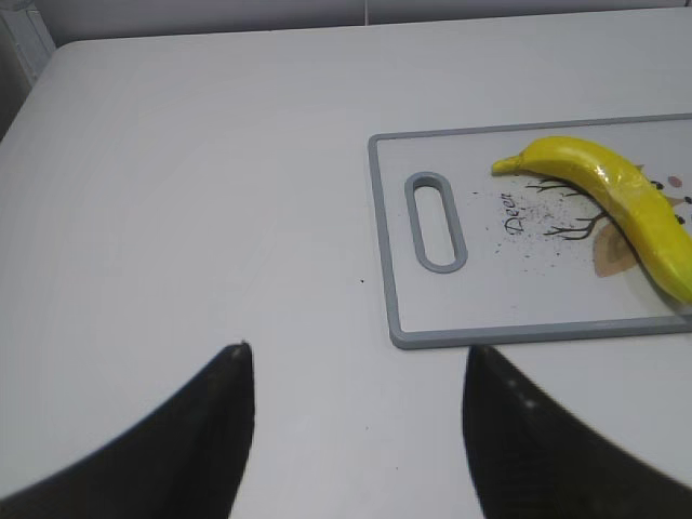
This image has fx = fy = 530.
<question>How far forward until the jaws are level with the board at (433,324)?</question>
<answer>Around 228 mm.</answer>
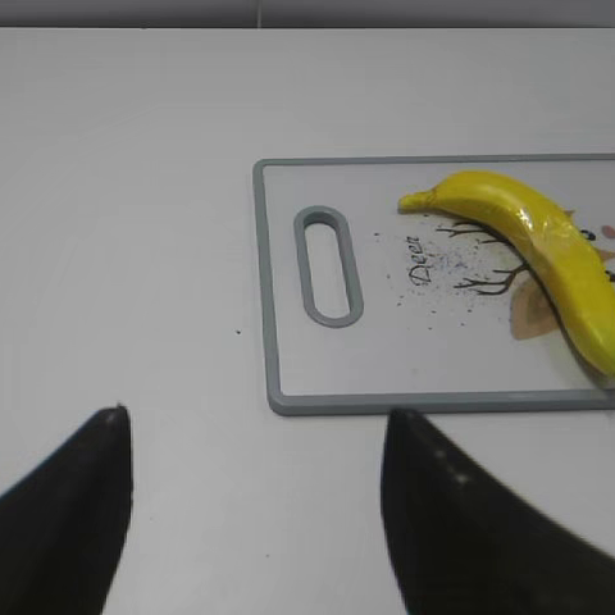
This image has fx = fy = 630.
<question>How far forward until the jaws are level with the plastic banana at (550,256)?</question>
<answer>Around 291 mm.</answer>
